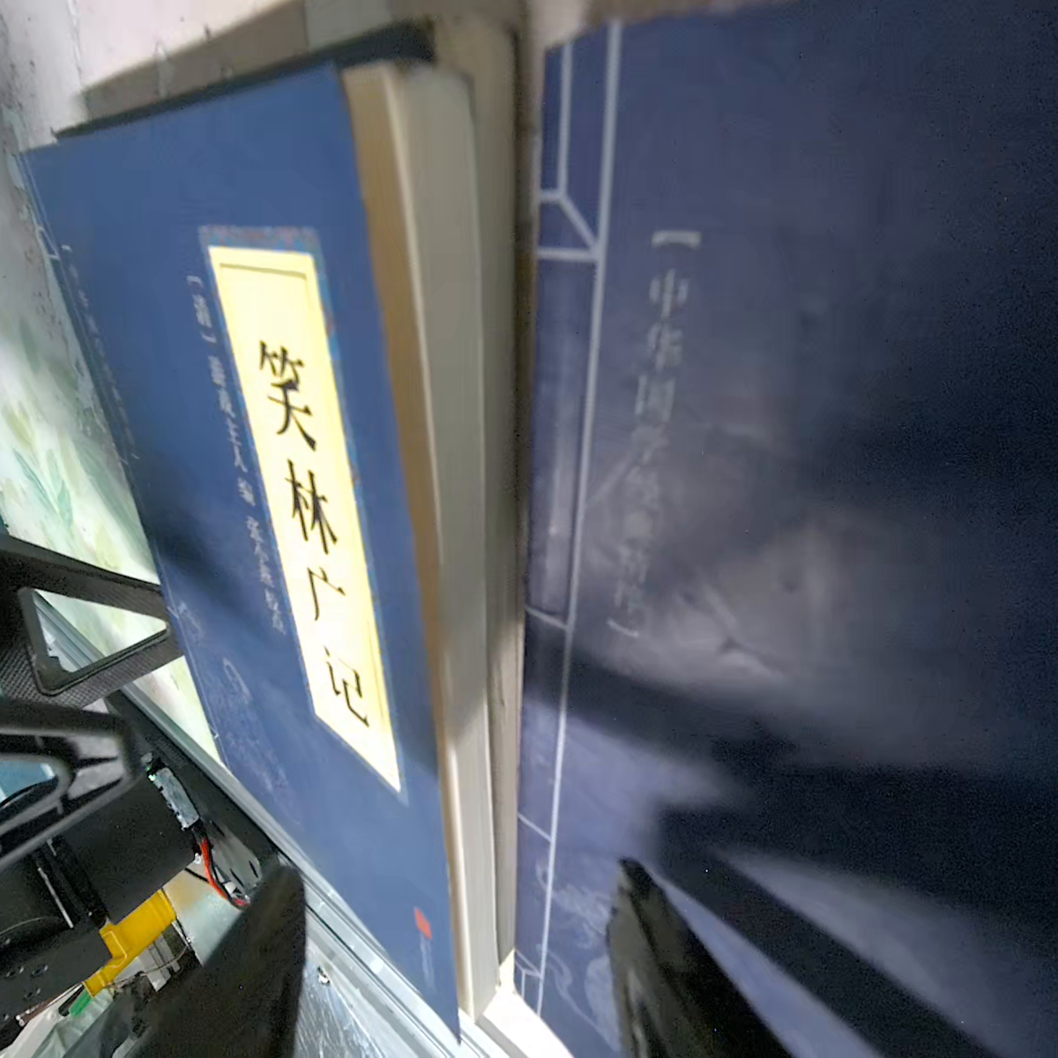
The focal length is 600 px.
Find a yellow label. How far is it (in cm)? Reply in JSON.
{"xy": [265, 280], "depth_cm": 8.2}
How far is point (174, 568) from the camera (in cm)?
16.4
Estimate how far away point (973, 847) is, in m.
0.065
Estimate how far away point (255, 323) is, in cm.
8.9
